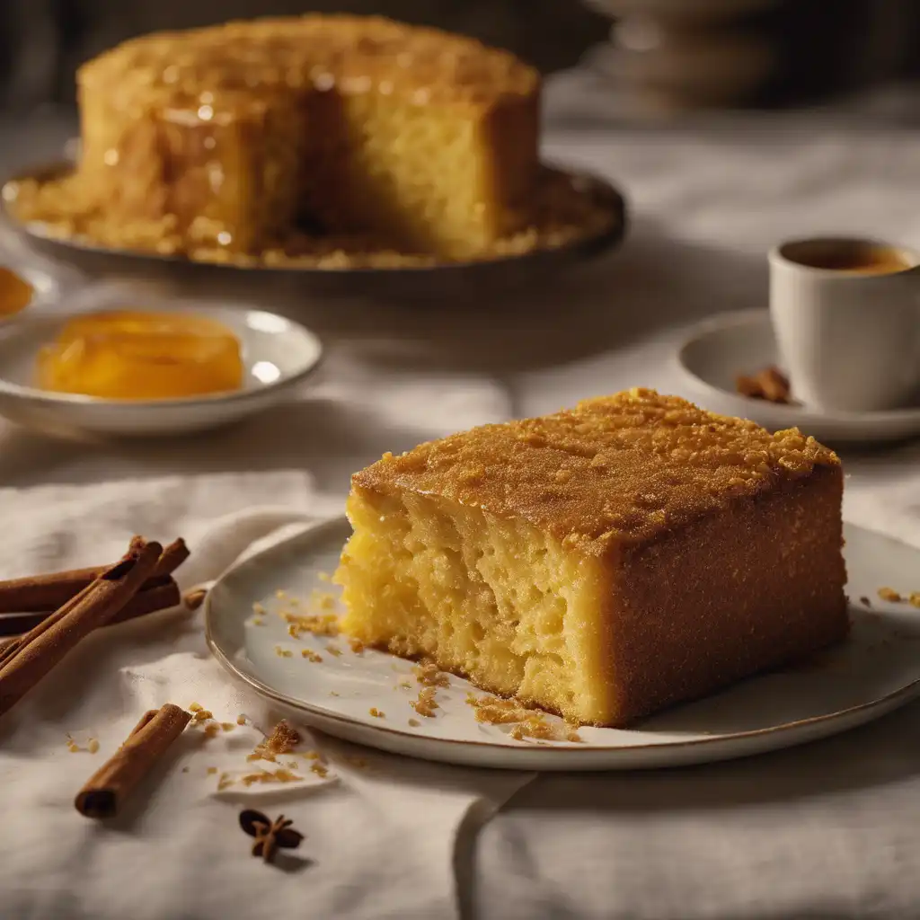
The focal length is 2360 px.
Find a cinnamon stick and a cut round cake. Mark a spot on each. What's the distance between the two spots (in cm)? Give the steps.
Cinnamon stick: at (131, 762), depth: about 57.4 cm
Cut round cake: at (601, 556), depth: about 58.0 cm
Difference across the image: about 12.5 cm
Depth difference = 58.0 - 57.4 = 0.6 cm
Distance = sqrt(difference across the image^2 + depth difference^2) = sqrt(12.5^2 + 0.6^2) = 12.5 cm
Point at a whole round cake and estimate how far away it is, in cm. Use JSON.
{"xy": [305, 137], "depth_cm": 101.8}
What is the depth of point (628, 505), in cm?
59.8
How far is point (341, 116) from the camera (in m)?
1.015
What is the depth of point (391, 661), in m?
0.625
